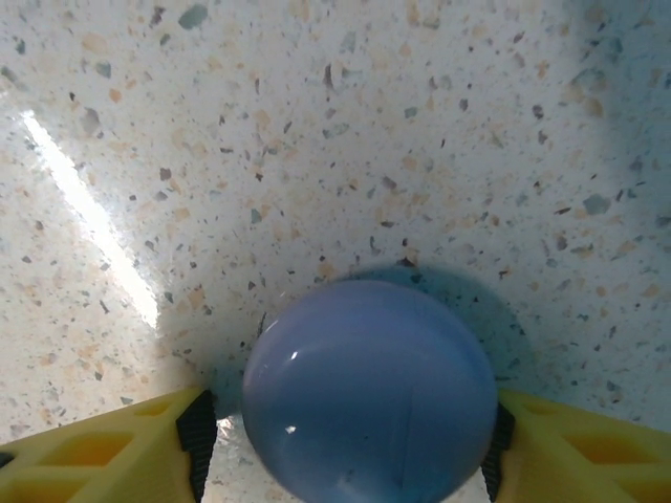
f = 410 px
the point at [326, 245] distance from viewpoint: 9 cm
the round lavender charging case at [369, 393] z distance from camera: 7 cm
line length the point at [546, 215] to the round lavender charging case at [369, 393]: 5 cm
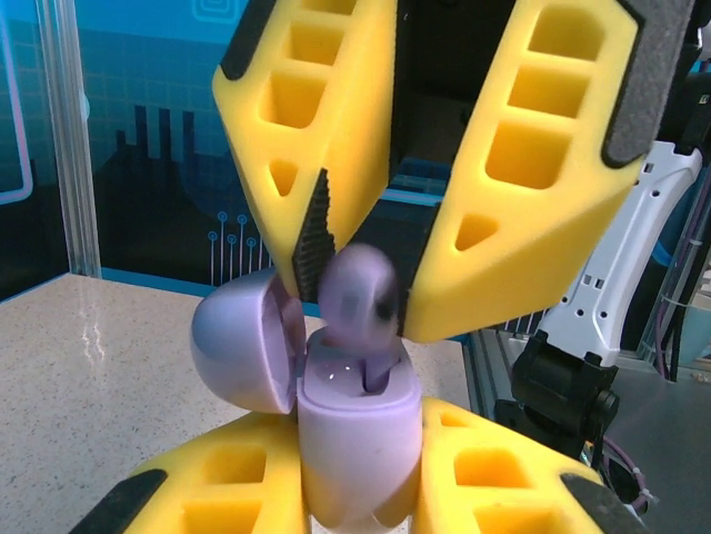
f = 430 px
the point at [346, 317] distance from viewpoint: 6 cm
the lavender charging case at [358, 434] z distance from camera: 6 cm
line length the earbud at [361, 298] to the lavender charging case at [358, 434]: 2 cm
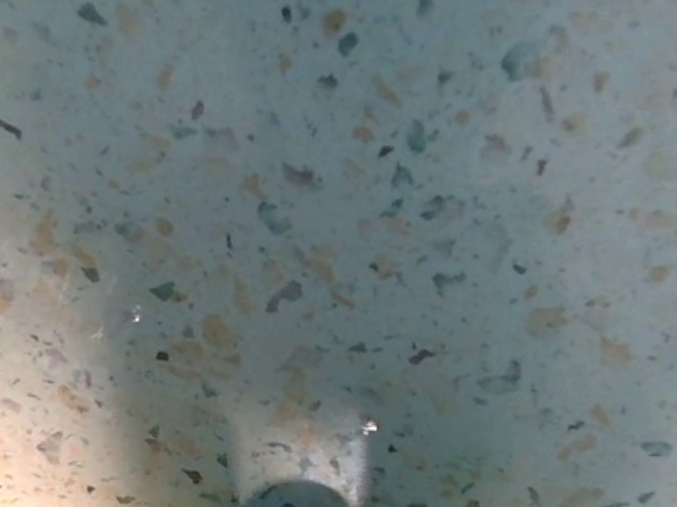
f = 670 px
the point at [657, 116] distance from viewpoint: 7 cm
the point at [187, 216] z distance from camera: 7 cm
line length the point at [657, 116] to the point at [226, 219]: 4 cm
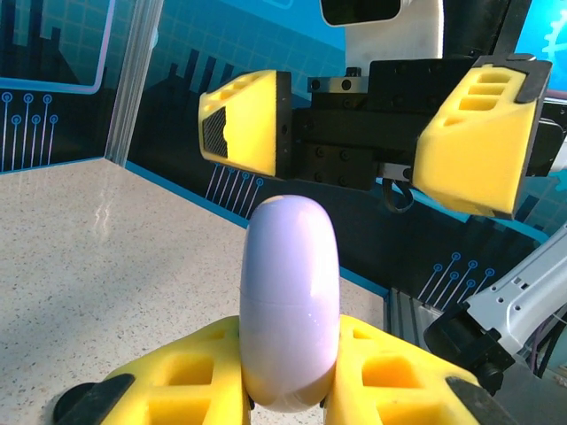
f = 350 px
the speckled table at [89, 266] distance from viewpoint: 47 cm
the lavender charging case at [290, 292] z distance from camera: 6 cm
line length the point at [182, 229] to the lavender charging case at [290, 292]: 62 cm
